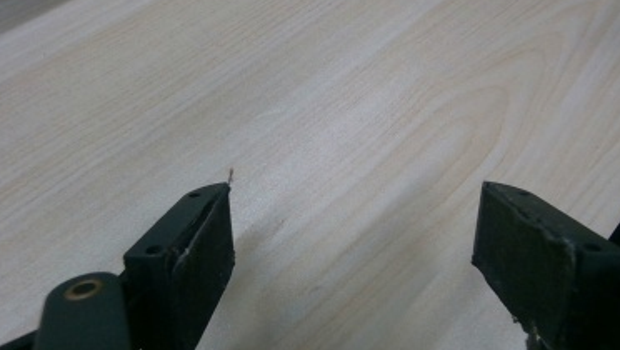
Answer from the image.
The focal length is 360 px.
In terms of distance from the camera, does pixel (347, 262) exceed pixel (607, 27)?
no
What distance separates pixel (554, 52) from pixel (607, 27) in cm? Just the number.
3.5
If I'm looking through this camera, how far away is pixel (554, 52) in cm? Just the number.
15.3
Check whether the distance from the camera to pixel (169, 2) is below 40 cm.
yes
